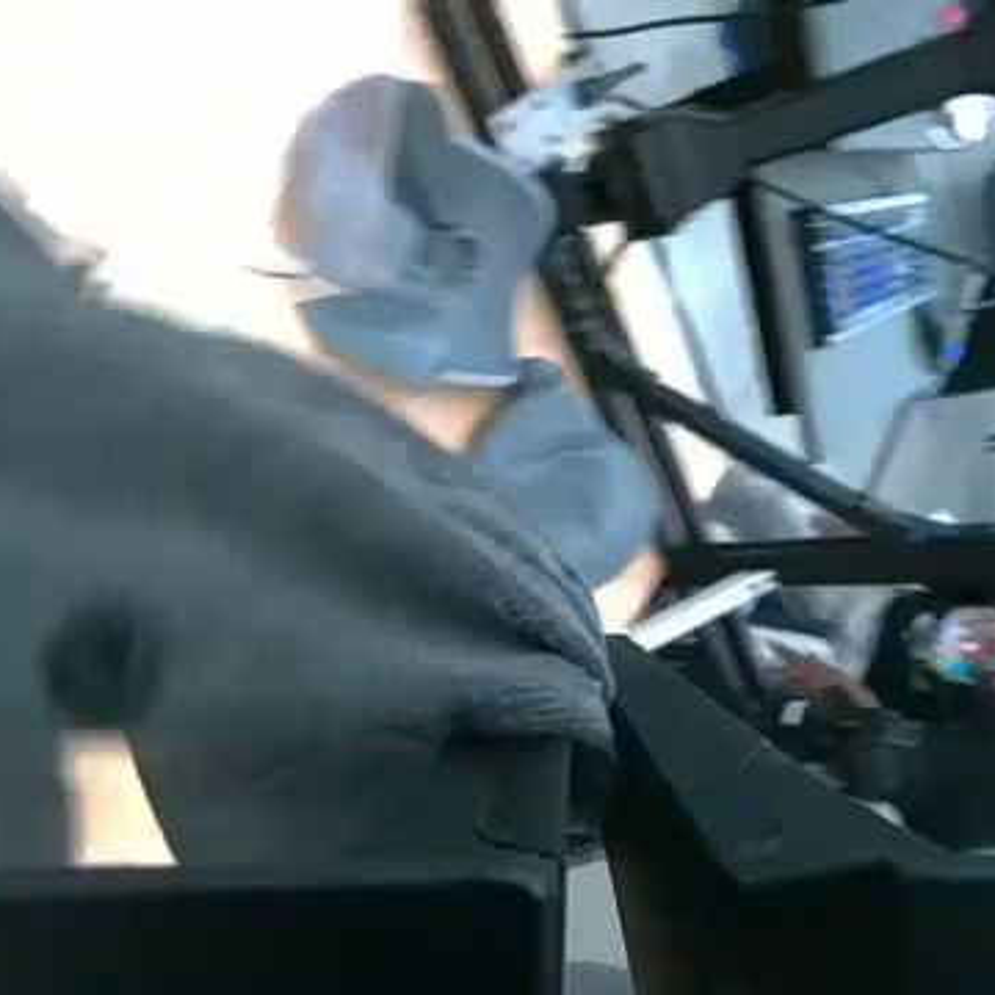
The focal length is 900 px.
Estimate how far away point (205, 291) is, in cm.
51.0
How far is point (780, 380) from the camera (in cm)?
103.8
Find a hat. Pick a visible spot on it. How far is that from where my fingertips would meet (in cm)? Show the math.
Where the fingertips would meet: pixel (563, 665), depth ≈ 11.0 cm
Hat: pixel (413, 225), depth ≈ 60.7 cm
Forward = object depth - fingertip depth = 60.7 - 11.0 = 49.7 cm
Right of the fingertips ≈ -5.6 cm
Down from the fingertips ≈ -21.1 cm
Straight-line distance = sqrt(forward^2 + right^2 + down^2) = sqrt(49.7^2 + (-5.6)^2 + (-21.1)^2) = 54.3 cm
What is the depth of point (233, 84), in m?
0.532
